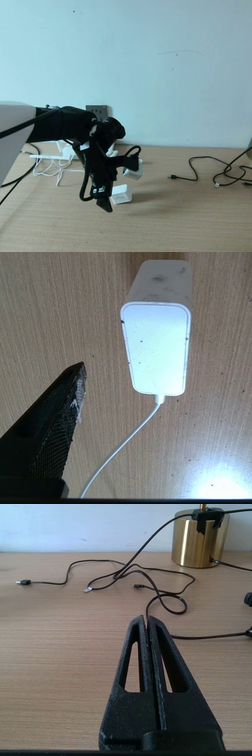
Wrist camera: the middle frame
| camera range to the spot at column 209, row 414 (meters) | 0.175 |
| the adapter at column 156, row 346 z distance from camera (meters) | 0.103 |
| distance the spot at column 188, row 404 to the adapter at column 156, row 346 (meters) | 0.088 |
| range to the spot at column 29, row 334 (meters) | 0.180 |
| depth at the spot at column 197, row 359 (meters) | 0.156 |
